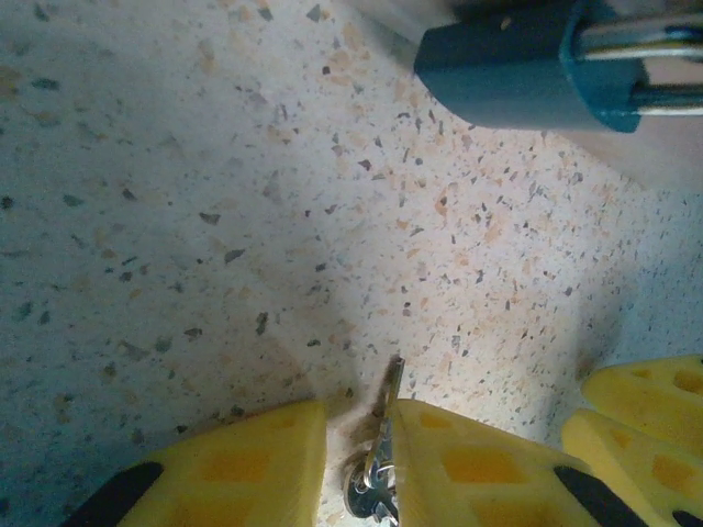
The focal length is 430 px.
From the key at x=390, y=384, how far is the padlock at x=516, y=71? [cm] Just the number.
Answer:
7.3
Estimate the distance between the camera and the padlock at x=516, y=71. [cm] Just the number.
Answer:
5.5
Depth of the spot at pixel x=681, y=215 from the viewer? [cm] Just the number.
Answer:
17.1
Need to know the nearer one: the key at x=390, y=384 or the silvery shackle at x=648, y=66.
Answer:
silvery shackle
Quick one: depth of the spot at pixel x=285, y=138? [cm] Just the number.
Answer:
7.2
